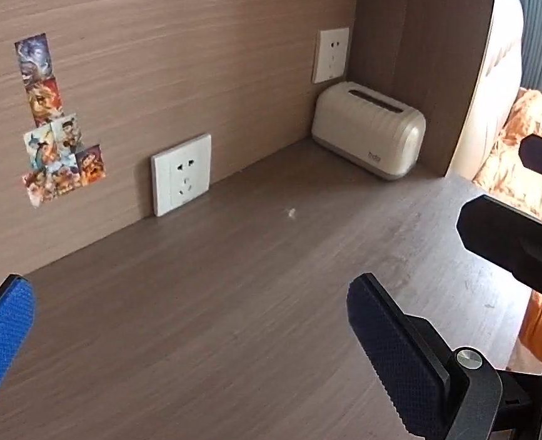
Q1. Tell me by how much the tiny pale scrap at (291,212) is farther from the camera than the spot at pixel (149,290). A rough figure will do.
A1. Around 126 mm

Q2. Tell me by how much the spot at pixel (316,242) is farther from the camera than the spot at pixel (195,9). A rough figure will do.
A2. Around 118 mm

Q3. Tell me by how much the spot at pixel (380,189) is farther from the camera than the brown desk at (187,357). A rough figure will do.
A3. Around 235 mm

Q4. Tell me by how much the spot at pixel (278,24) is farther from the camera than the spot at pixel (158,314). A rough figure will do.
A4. Around 96 mm

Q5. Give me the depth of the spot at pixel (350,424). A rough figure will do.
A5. Around 295 mm

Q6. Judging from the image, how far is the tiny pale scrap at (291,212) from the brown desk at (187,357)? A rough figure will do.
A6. Around 240 mm

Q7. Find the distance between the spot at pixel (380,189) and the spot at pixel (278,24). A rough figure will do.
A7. Around 276 mm

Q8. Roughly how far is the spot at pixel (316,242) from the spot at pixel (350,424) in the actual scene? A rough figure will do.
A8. Around 225 mm

